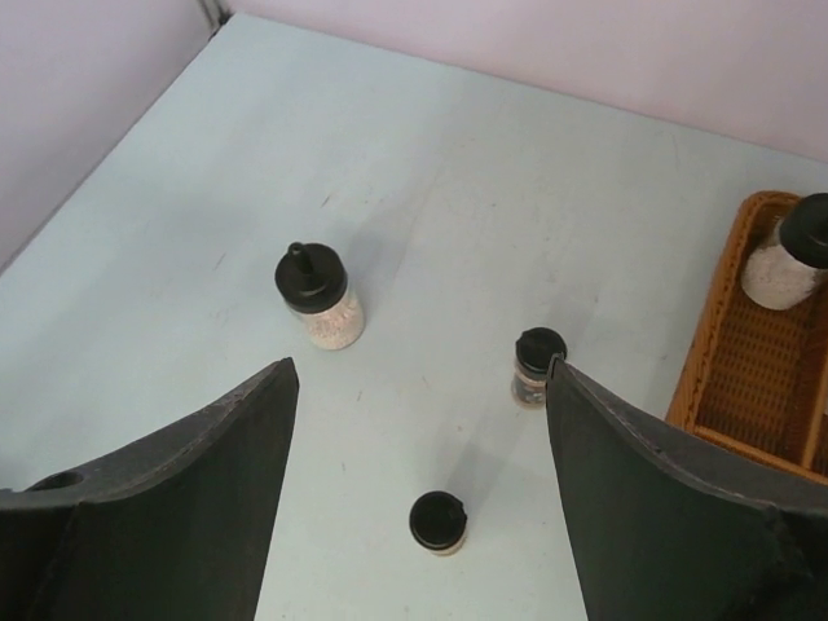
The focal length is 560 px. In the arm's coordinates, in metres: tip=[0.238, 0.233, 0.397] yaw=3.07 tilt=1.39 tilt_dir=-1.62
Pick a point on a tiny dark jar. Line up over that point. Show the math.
Tiny dark jar: pixel (540, 343)
Spot straight below the gripper: (463, 521)
Offset right in the image: about 0.067 m
Offset up in the image: about 0.135 m
Image right, in the arm's axes = (cos(yaw), sin(yaw)) = (cos(3.07), sin(3.07)) = (-0.997, 0.072)
Image up, in the arm's axes = (-sin(yaw), cos(yaw)) = (-0.072, -0.997)
Move = offset right * image right + offset up * image up = 0.067 * (-0.997, 0.072) + 0.135 * (-0.072, -0.997) = (-0.077, -0.130) m
New position = tip + move = (0.238, 0.233) + (-0.077, -0.130) = (0.161, 0.103) m
Distance to move = sqrt((-0.077)^2 + (-0.130)^2) = 0.151 m
Already lined up (within 0.02 m)? 0.151 >= 0.02, so no
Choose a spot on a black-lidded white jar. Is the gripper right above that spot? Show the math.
Black-lidded white jar: pixel (312, 277)
Spot straight below the gripper: (463, 521)
Offset right in the image: about -0.125 m
Offset up in the image: about 0.200 m
Image right, in the arm's axes = (cos(yaw), sin(yaw)) = (cos(3.07), sin(3.07)) = (-0.997, 0.072)
Image up, in the arm's axes = (-sin(yaw), cos(yaw)) = (-0.072, -0.997)
Move = offset right * image right + offset up * image up = -0.125 * (-0.997, 0.072) + 0.200 * (-0.072, -0.997) = (0.110, -0.208) m
New position = tip + move = (0.238, 0.233) + (0.110, -0.208) = (0.348, 0.025) m
Distance to move = sqrt(0.110^2 + (-0.208)^2) = 0.235 m
Lined up (within 0.02 m)? 0.235 >= 0.02, so no
